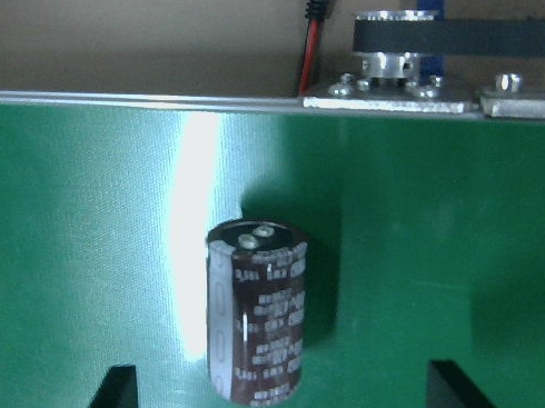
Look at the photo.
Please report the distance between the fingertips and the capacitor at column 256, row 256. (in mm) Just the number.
45
